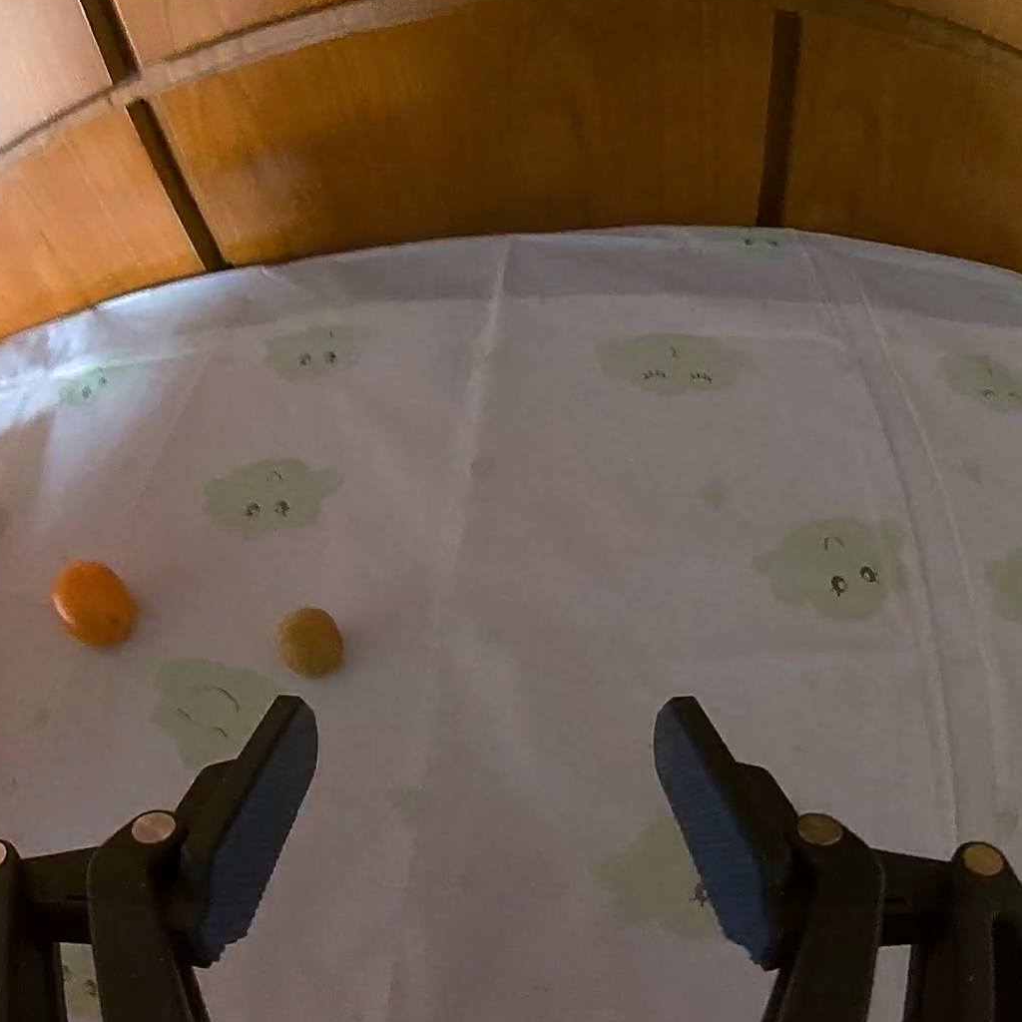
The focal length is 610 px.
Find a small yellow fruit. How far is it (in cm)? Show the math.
Pixel: (310, 637)
Edge pixels: (310, 607), (310, 677)
Apparent span = 677 − 607 = 70 px
True span ≈ 2.4 cm
Depth = focal length × true span ÷ apparent span = 610 × 2.4 ÷ 70 = 20.9 cm
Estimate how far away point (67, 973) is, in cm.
14.7
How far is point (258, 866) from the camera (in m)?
0.079
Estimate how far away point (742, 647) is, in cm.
19.0
